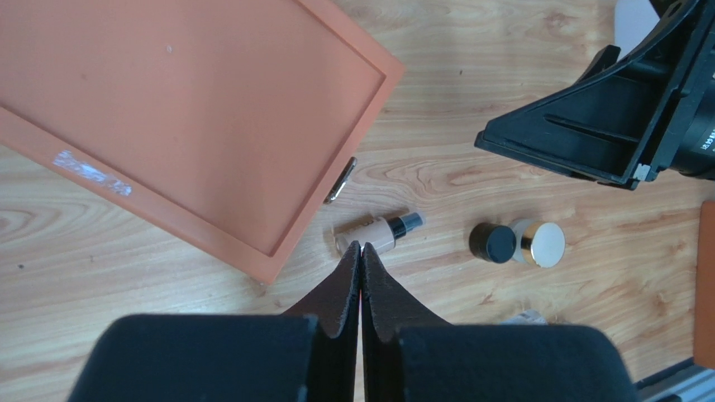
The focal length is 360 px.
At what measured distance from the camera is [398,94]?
1.301 ft

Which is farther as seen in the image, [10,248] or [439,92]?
[439,92]

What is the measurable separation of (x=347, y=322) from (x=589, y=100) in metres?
0.211

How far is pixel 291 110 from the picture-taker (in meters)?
0.211

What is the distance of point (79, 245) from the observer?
298 millimetres

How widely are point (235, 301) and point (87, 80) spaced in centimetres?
23.1

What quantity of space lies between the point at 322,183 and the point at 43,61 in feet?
0.478

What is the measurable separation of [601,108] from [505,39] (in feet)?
0.925

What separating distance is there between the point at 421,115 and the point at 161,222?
30.1 cm

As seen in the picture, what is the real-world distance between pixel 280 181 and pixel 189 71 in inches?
2.97

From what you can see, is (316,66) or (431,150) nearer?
(316,66)

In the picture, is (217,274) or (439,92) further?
(439,92)

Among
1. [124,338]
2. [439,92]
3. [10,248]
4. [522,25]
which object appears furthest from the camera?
[522,25]

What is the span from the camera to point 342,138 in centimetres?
22.3

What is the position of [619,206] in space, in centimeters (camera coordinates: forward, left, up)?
(54.2, -38.9, -0.3)

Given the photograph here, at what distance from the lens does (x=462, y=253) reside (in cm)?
44.0

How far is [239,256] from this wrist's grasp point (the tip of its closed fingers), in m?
0.087

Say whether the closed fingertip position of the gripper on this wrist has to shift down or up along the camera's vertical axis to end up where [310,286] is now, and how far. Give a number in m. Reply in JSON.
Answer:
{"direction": "down", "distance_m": 0.065}

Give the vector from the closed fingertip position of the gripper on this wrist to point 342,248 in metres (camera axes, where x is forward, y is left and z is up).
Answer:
(0.219, 0.020, -0.025)

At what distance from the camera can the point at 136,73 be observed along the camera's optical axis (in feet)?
0.597

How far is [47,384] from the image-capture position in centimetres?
29.6

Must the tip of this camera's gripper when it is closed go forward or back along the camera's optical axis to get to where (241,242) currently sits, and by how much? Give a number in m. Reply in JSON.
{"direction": "forward", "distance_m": 0.053}

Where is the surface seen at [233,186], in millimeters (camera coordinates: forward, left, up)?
(202, 72, 10)

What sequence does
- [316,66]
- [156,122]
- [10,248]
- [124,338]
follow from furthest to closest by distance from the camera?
[10,248], [316,66], [156,122], [124,338]

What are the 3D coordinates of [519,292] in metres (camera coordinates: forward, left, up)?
(0.479, -0.209, -0.116)

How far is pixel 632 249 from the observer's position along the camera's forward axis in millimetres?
558

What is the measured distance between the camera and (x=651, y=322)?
58.5 centimetres
